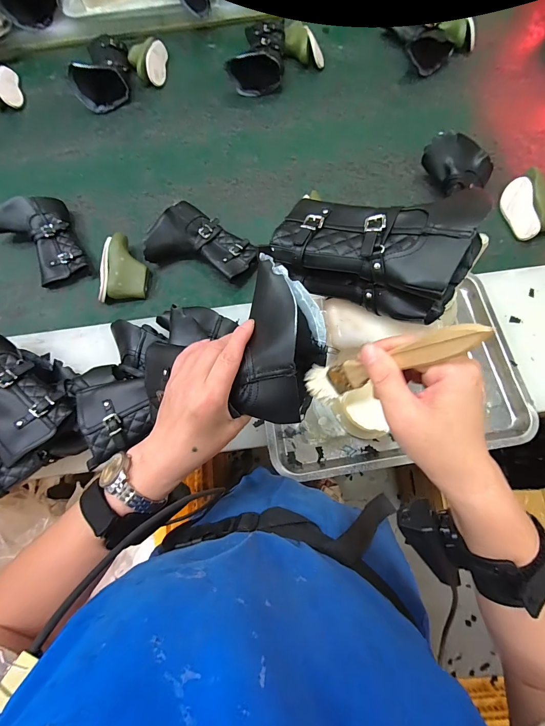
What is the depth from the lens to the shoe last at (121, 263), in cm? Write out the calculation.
Edge pixels: (120, 233), (120, 301)
Physical size across the line of sight ≈ 13.2 cm
Apparent size = 301 - 233 = 68 px
Focal length ≈ 330 px
Depth = focal length · physical size / apparent size = 330 · 13.2 / 68 = 64.1 cm
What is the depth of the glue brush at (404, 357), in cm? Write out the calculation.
Edge pixels: (305, 387), (488, 326)
Physical size across the line of sight ≈ 13.3 cm
Apparent size = √((488 - 305)² + (387 - 326)²) = 193 px
Depth = focal length · physical size / apparent size = 330 · 13.3 / 193 = 22.7 cm
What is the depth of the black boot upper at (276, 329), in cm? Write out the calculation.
Edge pixels: (271, 258), (236, 415)
Physical size across the line of sight ≈ 14.0 cm
Apparent size = √((271 - 236)² + (415 - 258)²) = 161 px
Depth = focal length · physical size / apparent size = 330 · 14.0 / 161 = 28.7 cm
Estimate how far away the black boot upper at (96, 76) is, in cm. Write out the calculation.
Edge pixels: (100, 36), (100, 114)
Physical size across the line of sight ≈ 18.9 cm
Apparent size = 114 - 36 = 78 px
Depth = focal length · physical size / apparent size = 330 · 18.9 / 78 = 80.0 cm
